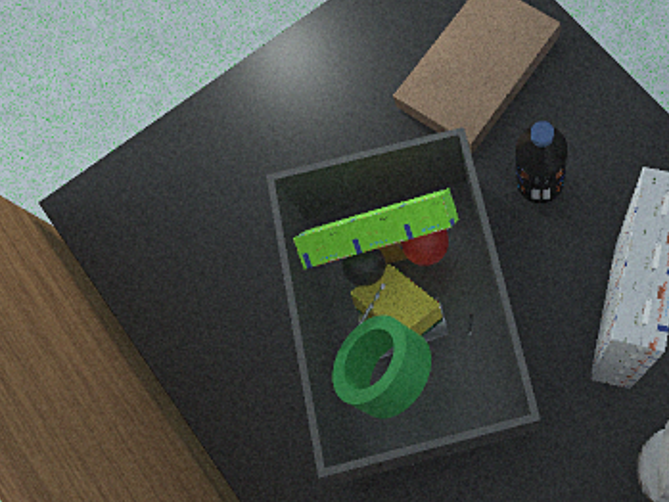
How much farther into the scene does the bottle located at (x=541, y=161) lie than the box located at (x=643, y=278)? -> Around 9.1 in.
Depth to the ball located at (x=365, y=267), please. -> Around 43.0 in.
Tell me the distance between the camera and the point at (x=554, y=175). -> Around 43.5 in.
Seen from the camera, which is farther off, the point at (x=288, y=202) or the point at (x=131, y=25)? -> The point at (x=131, y=25).
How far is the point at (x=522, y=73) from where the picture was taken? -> Around 48.2 in.
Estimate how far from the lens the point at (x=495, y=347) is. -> Around 45.6 in.
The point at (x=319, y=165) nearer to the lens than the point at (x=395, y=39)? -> Yes.
